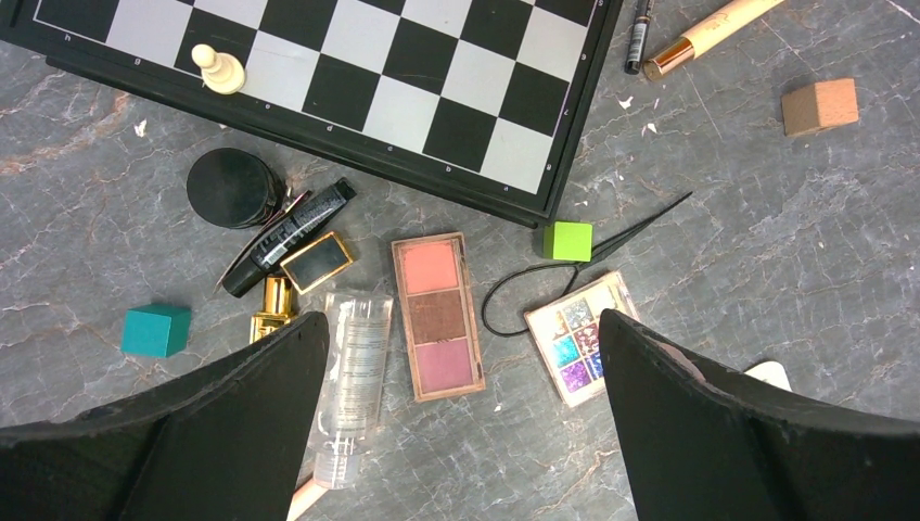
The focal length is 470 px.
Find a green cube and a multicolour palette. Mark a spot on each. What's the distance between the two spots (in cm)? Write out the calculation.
Green cube: pixel (154, 337), depth: about 26.8 cm
Multicolour palette: pixel (430, 257), depth: about 30.5 cm
Offset in the image plane: about 16.3 cm
Depth offset = 30.5 - 26.8 = 3.7 cm
Straight-line distance = sqrt(offset in the image plane^2 + depth offset^2) = sqrt(16.3^2 + 3.7^2) = 16.7 cm
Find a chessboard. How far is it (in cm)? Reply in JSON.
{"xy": [432, 91], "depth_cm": 27.1}
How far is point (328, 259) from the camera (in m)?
0.284
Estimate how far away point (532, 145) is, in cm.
27.9
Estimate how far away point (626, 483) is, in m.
0.332
